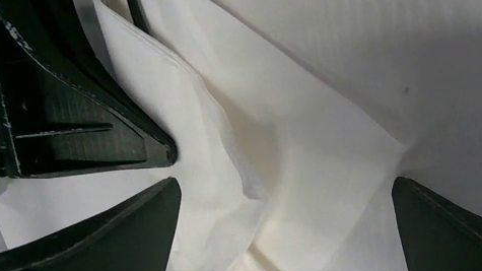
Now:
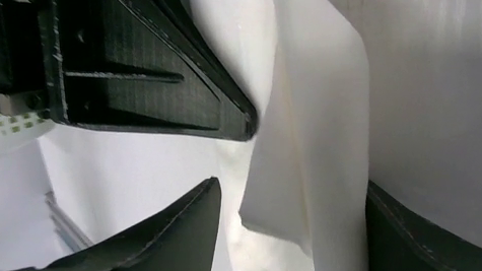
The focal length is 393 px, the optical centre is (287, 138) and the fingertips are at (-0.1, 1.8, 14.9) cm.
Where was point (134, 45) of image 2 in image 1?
[69, 106]
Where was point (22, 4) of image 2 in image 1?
out of view
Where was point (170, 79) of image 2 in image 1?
[102, 128]
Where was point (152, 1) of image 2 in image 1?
[79, 71]
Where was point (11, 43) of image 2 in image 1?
out of view
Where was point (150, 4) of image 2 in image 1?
[78, 73]
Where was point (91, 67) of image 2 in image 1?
[36, 129]
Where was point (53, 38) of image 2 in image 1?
[1, 110]
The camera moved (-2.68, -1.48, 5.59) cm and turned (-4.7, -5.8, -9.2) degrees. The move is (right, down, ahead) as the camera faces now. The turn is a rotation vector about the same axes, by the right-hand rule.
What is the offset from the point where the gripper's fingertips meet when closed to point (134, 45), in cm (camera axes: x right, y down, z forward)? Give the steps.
Match in image 1: (69, 106)
Lens distortion: small
With the camera's turn undone = (69, 106) rotated by (4.7, 5.8, 9.2) degrees = (126, 45)
Disparity in x = 126 - 134 = -8 px, too small to triangulate
Depth ≈ 16.4 cm
Right of the camera = (x - centre x) * depth / focal length = (134 - 287) * 16.4 / 393 = -6.4 cm
Down from the camera = (y - centre y) * depth / focal length = (45 - 138) * 16.4 / 393 = -3.9 cm
Offset = (right, down, depth) - fingertips = (-6.4, -3.9, 16.4) - (-0.1, 1.8, 14.9) = (-6.3, -5.7, 1.5) cm
Would the fingertips close on that exact spot? no
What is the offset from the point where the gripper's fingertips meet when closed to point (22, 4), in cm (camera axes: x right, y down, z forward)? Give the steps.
Match in image 1: out of view, so can't triangulate
Depth ≈ 15.7 cm
Right of the camera = (x - centre x) * depth / focal length = (22 - 287) * 15.7 / 393 = -10.6 cm
Down from the camera = (y - centre y) * depth / focal length = (4 - 138) * 15.7 / 393 = -5.4 cm
Offset = (right, down, depth) - fingertips = (-10.6, -5.4, 15.7) - (-0.1, 1.8, 14.9) = (-10.5, -7.2, 0.8) cm
Would the fingertips close on that exact spot? no
